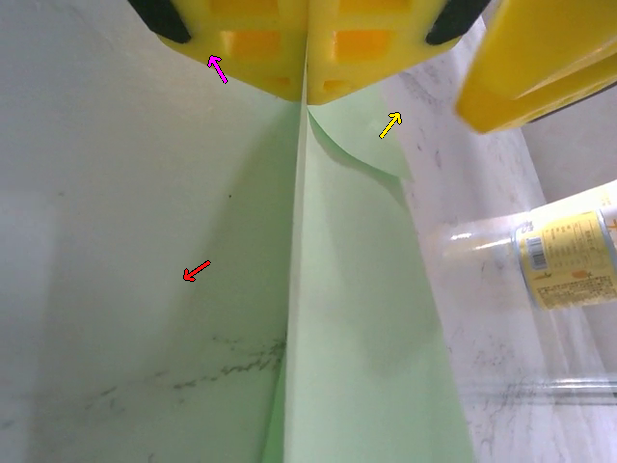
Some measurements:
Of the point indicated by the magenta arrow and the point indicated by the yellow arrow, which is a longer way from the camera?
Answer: point indicated by the yellow arrow
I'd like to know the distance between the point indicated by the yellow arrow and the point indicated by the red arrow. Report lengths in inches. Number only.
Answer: 5.9
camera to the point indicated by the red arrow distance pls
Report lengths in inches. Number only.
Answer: 2.9
